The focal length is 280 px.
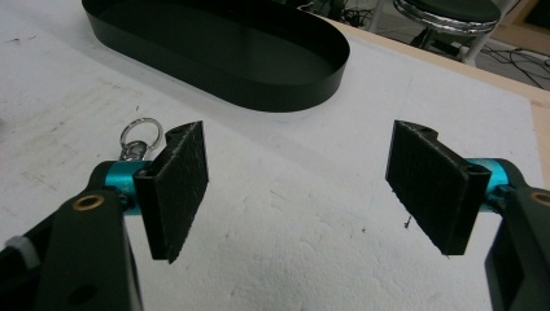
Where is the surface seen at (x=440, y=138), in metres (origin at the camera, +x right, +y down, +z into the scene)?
(0.146, -0.015, 0.246)

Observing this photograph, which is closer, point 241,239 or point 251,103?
point 241,239

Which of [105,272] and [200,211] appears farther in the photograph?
[200,211]

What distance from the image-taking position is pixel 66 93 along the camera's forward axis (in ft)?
0.772

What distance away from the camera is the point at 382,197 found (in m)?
0.196

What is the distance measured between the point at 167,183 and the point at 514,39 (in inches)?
110.54

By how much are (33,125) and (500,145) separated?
380 mm

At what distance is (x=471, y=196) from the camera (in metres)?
0.074

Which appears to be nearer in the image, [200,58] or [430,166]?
[430,166]

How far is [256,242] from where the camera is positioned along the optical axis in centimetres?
16.7

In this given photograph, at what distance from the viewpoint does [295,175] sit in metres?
0.202

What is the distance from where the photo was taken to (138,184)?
71mm

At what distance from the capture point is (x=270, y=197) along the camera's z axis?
188mm

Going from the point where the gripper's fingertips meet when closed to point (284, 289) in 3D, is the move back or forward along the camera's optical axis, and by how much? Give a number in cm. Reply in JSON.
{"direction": "forward", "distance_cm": 3.9}

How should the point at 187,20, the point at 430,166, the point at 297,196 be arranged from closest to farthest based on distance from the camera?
the point at 430,166, the point at 297,196, the point at 187,20

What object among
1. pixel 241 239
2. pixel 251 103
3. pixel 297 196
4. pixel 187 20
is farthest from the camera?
pixel 187 20

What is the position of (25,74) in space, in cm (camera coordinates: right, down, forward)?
(-21.9, -7.1, 24.6)

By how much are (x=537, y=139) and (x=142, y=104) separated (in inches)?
13.90

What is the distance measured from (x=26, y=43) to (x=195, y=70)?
18.3 cm

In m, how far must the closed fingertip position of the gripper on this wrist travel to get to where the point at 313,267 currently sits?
0.076

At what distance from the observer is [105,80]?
0.251 metres

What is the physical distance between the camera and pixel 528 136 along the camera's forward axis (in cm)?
25.7

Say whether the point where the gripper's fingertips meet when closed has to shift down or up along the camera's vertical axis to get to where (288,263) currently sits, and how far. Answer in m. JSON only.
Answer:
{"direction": "down", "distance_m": 0.055}

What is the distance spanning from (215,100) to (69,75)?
0.442 ft

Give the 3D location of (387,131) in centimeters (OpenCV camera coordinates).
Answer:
(9.8, -2.0, 24.4)

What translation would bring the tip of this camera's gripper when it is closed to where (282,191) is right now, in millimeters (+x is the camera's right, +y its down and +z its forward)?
(-4, 18, 80)

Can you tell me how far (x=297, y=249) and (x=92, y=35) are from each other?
1.009 ft
